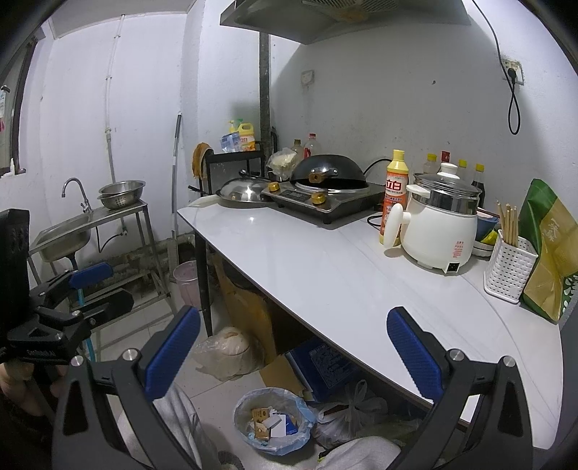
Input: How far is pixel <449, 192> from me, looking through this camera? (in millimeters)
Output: 342
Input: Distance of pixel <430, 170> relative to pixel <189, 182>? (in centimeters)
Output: 157.2
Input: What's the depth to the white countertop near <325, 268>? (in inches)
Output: 17.4
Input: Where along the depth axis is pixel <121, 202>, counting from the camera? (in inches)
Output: 34.5
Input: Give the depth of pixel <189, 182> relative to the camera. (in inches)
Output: 60.4
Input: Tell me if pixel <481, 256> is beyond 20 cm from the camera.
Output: Yes.
